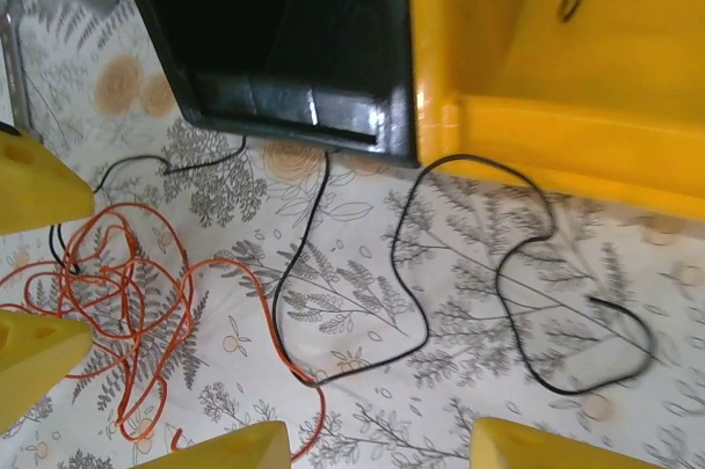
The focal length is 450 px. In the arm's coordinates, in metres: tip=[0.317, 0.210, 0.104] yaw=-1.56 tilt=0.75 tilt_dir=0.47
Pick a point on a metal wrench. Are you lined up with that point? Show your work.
Metal wrench: pixel (19, 103)
Spot straight below the gripper: (465, 406)
Error right in the image ≈ -0.302 m
Error up in the image ≈ 0.202 m
Image right, in the arm's axes = (cos(yaw), sin(yaw)) = (cos(-1.56), sin(-1.56)) = (0.011, -1.000)
Image up, in the arm's axes = (-sin(yaw), cos(yaw)) = (1.000, 0.011)
Move = error right · image right + error up · image up = -0.302 · (0.011, -1.000) + 0.202 · (1.000, 0.011) = (0.199, 0.304) m
Target = tip + move = (0.317, 0.210) + (0.199, 0.304) = (0.516, 0.514) m
Distance to move = √(0.199² + 0.304²) = 0.363 m
Lined up (within 0.02 m)? 0.363 ≥ 0.02, so no
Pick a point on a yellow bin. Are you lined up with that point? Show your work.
Yellow bin: pixel (583, 86)
Spot straight below the gripper: (465, 406)
Error right in the image ≈ 0.054 m
Error up in the image ≈ 0.118 m
Image right, in the arm's axes = (cos(yaw), sin(yaw)) = (cos(-1.56), sin(-1.56)) = (0.011, -1.000)
Image up, in the arm's axes = (-sin(yaw), cos(yaw)) = (1.000, 0.011)
Move = error right · image right + error up · image up = 0.054 · (0.011, -1.000) + 0.118 · (1.000, 0.011) = (0.119, -0.053) m
Target = tip + move = (0.317, 0.210) + (0.119, -0.053) = (0.436, 0.157) m
Distance to move = √(0.119² + (-0.053)²) = 0.130 m
Lined up (within 0.02 m)? 0.130 ≥ 0.02, so no
